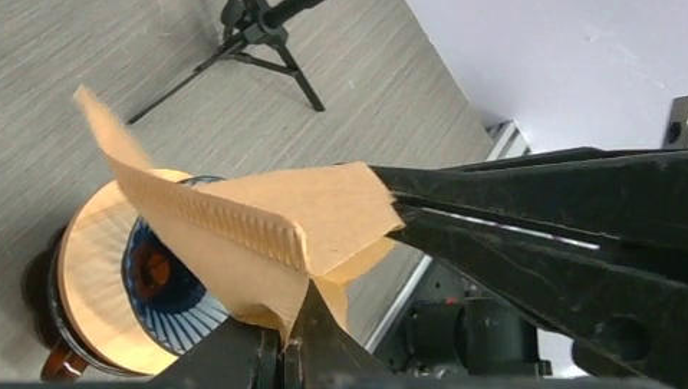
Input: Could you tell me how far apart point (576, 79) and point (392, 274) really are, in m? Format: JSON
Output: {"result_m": 0.30}
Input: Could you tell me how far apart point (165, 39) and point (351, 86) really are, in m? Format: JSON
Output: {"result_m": 0.20}
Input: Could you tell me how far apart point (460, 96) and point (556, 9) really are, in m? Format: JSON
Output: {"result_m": 0.14}
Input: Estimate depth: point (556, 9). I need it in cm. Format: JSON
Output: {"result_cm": 66}
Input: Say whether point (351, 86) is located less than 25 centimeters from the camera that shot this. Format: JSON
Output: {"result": false}
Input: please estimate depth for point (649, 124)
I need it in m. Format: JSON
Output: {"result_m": 0.70}
